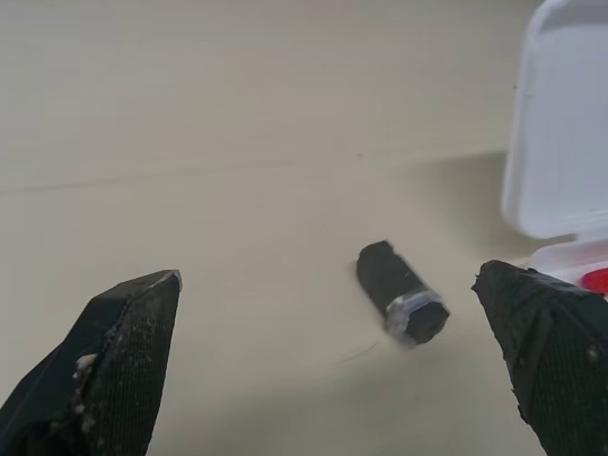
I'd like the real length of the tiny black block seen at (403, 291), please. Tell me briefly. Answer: Somewhere around 4.1 cm.
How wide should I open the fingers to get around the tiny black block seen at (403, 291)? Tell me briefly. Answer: The tiny black block seen at (403, 291): about 2.0 cm.
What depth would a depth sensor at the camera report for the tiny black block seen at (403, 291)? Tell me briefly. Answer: Depth: 16.3 cm.
